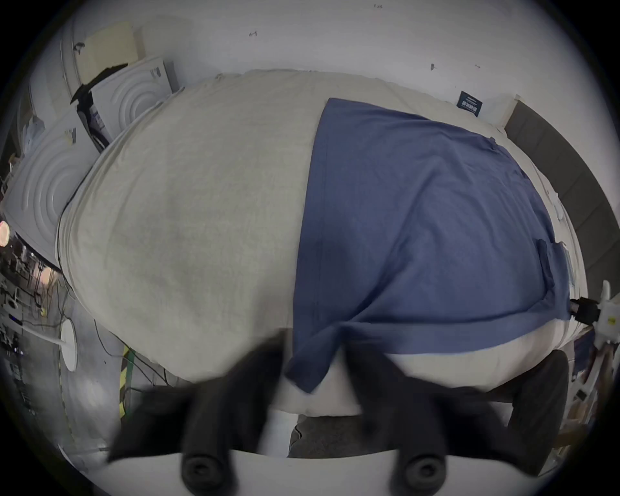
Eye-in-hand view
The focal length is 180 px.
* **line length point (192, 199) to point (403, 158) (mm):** 286
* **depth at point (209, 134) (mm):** 260
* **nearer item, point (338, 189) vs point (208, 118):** point (338, 189)
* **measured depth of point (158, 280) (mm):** 145
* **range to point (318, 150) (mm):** 224
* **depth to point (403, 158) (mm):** 220
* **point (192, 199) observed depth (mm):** 188
